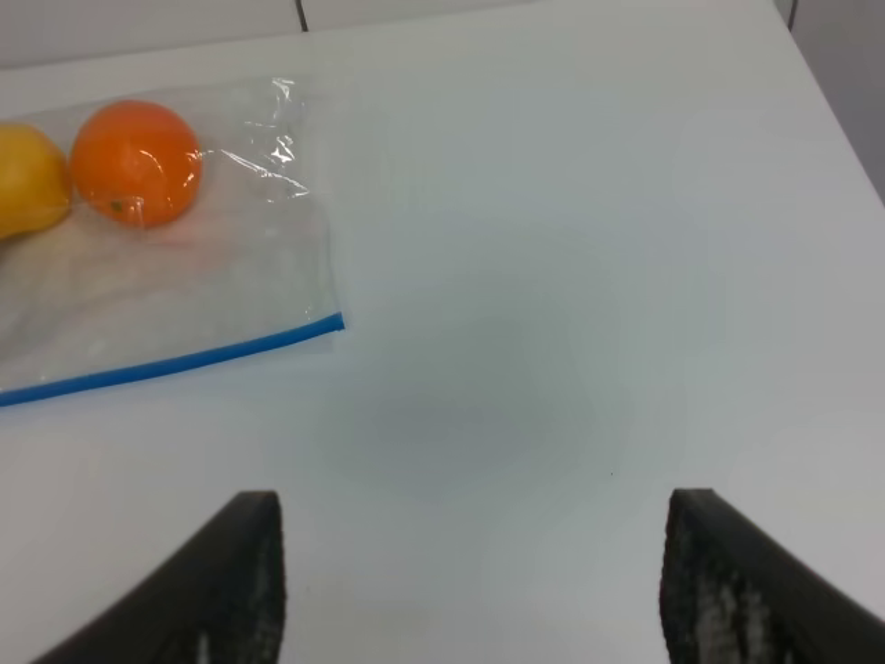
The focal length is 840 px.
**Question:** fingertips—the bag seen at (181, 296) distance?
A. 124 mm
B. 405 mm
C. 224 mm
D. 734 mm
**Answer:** B

